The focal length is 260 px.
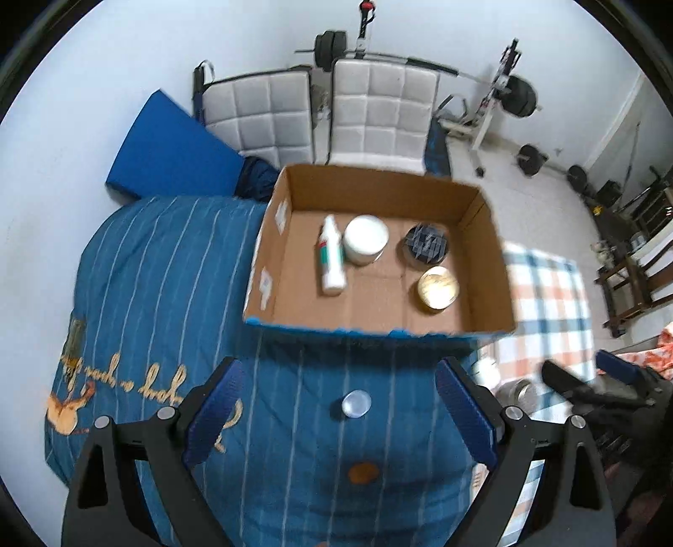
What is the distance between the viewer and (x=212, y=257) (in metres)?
0.434

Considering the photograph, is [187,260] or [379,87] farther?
[379,87]

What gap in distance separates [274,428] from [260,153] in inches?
35.85

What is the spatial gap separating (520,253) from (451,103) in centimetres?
175.7

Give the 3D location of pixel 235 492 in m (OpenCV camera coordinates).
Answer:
(-0.166, 0.332, 0.285)

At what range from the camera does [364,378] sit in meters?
0.378

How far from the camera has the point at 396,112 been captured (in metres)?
0.829

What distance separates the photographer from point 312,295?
0.430 m

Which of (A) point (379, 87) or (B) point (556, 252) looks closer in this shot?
(A) point (379, 87)

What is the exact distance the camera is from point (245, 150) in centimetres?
84.3

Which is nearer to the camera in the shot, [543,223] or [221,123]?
[221,123]

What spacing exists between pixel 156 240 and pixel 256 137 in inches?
23.43

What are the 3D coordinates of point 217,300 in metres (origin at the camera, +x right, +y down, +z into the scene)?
(-0.211, 0.030, 0.409)

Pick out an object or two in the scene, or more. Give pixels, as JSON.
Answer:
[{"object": "cardboard box", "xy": [379, 257]}]

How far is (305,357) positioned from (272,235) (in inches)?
7.67

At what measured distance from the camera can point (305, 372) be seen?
1.241 feet

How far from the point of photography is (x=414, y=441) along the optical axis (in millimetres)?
337

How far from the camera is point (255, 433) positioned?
0.332m
